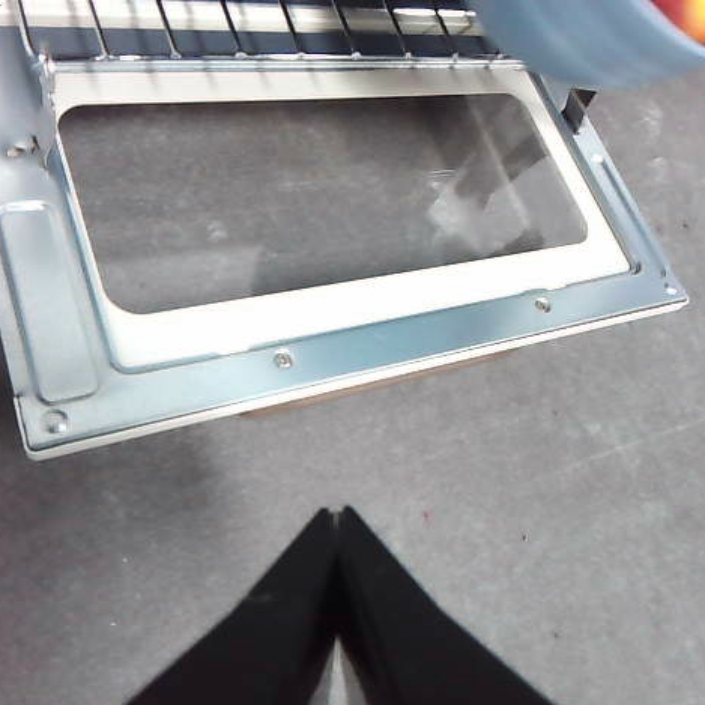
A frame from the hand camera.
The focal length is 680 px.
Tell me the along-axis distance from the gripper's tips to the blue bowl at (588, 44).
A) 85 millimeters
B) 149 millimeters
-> B
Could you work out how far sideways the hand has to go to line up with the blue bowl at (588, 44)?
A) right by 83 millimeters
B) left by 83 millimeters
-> A
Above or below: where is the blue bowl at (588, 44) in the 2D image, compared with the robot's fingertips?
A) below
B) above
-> B
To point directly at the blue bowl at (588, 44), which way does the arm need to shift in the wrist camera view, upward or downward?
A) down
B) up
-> B
